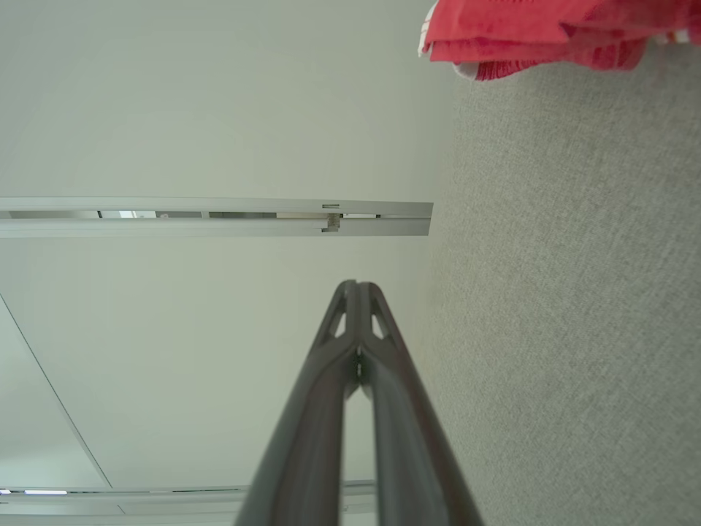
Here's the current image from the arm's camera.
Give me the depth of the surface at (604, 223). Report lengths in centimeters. 16 centimeters
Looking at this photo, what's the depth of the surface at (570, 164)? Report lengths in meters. 0.18 meters
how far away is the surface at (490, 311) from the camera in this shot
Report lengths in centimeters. 26 centimeters
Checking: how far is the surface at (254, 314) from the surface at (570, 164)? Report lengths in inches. 23 inches
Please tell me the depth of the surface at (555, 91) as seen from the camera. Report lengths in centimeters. 19 centimeters
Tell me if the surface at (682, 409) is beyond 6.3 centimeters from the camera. yes
